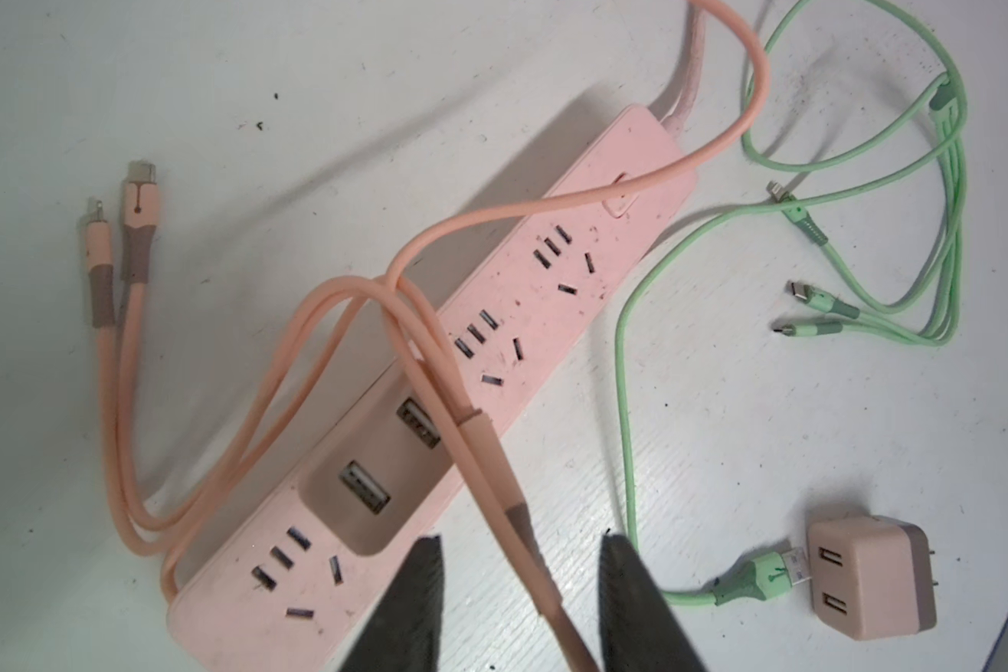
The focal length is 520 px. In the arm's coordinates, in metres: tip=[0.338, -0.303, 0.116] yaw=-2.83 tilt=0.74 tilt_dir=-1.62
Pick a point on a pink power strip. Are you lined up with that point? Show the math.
Pink power strip: at (270, 605)
Going straight down, the gripper lands at: (520, 558)
Error right in the picture ~ -0.052 m
Error up in the picture ~ -0.026 m
Picture right, in the arm's axes = (cos(yaw), sin(yaw)) = (cos(-2.83), sin(-2.83)) = (-0.952, -0.307)
Picture up, in the arm's axes = (-sin(yaw), cos(yaw)) = (0.307, -0.952)
Move = error right * picture right + error up * picture up = -0.052 * (-0.952, -0.307) + (-0.026) * (0.307, -0.952) = (0.042, 0.041) m
New position = tip + move = (0.338, -0.303) + (0.042, 0.041) = (0.380, -0.262) m
Length of the move = sqrt(0.042**2 + 0.041**2) = 0.059 m
Lined up (within 0.02 m)? 0.059 >= 0.02, so no
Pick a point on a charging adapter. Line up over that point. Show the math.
Charging adapter: at (867, 554)
Going straight down, the gripper lands at: (520, 558)
Error right in the picture ~ 0.182 m
Error up in the picture ~ -0.035 m
Picture right, in the arm's axes = (cos(yaw), sin(yaw)) = (cos(-2.83), sin(-2.83)) = (-0.952, -0.307)
Picture up, in the arm's axes = (-sin(yaw), cos(yaw)) = (0.307, -0.952)
Move = error right * picture right + error up * picture up = 0.182 * (-0.952, -0.307) + (-0.035) * (0.307, -0.952) = (-0.184, -0.023) m
New position = tip + move = (0.338, -0.303) + (-0.184, -0.023) = (0.154, -0.326) m
Length of the move = sqrt((-0.184)**2 + (-0.023)**2) = 0.185 m
Lined up before the move (within 0.02 m)? 0.185 >= 0.02, so no
